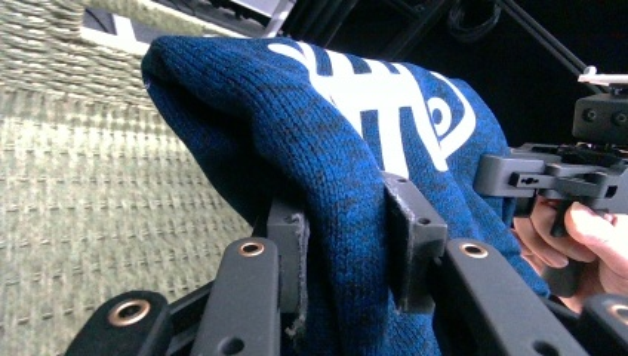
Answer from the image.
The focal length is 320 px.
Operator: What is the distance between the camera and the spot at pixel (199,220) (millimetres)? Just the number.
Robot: 293
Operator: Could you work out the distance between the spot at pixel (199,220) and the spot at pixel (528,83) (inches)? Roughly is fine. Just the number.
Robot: 59
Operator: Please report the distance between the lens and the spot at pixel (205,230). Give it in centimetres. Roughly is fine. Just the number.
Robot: 29
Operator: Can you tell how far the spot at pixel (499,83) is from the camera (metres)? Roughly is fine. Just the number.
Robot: 1.40
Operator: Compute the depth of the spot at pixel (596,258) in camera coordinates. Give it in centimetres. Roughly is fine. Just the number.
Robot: 23
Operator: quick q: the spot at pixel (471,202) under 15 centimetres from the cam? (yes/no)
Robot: no
